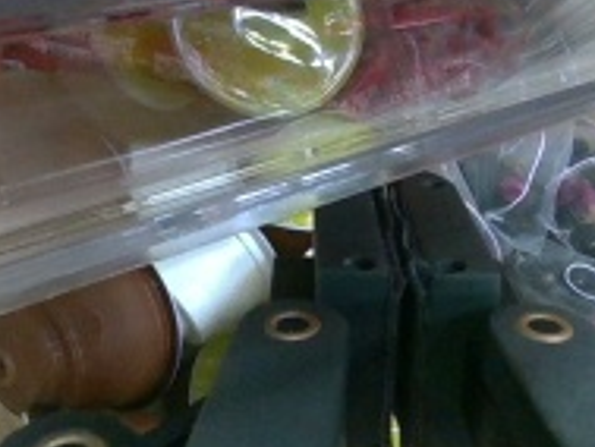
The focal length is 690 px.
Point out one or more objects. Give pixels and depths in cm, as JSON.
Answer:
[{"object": "brown capsule", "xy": [80, 344], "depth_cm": 16.5}]

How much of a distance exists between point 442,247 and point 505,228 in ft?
0.53

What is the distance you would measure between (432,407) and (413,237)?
0.072ft

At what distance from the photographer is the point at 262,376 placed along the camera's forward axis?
6.9 centimetres

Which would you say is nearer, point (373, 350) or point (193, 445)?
point (193, 445)

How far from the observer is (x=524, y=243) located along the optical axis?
242 mm

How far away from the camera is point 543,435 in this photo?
0.06 meters

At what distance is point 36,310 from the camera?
163 millimetres

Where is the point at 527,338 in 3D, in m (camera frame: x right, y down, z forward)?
(0.025, 0.013, 0.073)

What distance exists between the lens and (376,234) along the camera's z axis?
0.297 feet

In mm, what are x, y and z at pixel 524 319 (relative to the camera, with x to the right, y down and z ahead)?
(26, 11, 77)

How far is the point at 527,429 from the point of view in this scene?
2.54 inches

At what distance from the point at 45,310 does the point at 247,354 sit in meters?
0.11

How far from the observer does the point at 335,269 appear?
0.276 ft

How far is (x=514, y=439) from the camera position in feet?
0.22

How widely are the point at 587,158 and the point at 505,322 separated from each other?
0.647 ft
